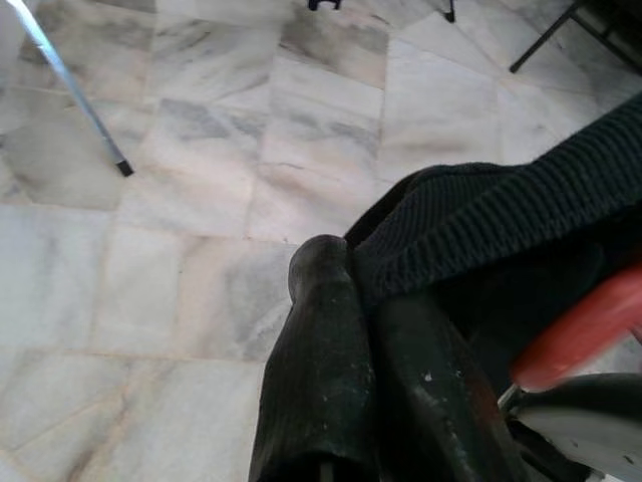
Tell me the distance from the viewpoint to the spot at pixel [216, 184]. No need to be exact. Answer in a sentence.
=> The spot at pixel [216, 184] has a depth from the camera of 89 cm.
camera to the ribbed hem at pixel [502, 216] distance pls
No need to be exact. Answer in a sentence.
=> Looking through the camera, the ribbed hem at pixel [502, 216] is about 6 cm away.
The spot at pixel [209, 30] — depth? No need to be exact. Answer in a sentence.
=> The spot at pixel [209, 30] is at a depth of 111 cm.
